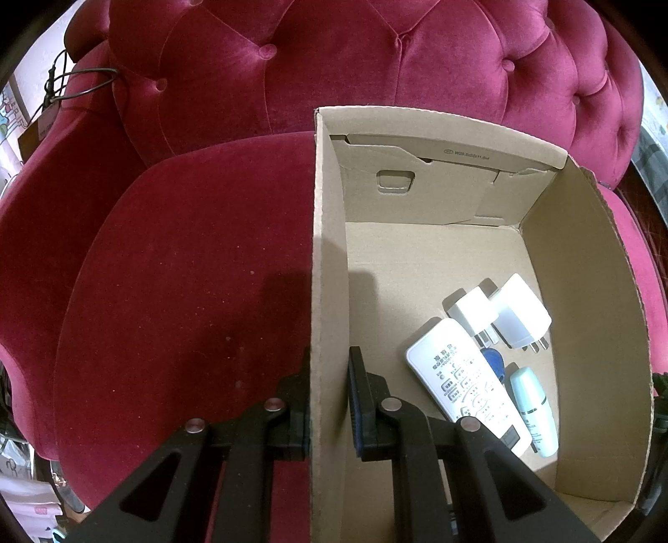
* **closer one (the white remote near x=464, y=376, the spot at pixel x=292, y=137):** the white remote near x=464, y=376
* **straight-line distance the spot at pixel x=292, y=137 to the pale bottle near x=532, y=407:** 17 inches
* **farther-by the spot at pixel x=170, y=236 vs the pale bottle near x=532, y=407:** 5 inches
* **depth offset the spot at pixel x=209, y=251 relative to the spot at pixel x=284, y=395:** 6 inches
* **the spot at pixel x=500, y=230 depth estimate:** 9 inches
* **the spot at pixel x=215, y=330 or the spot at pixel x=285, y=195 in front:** the spot at pixel x=215, y=330
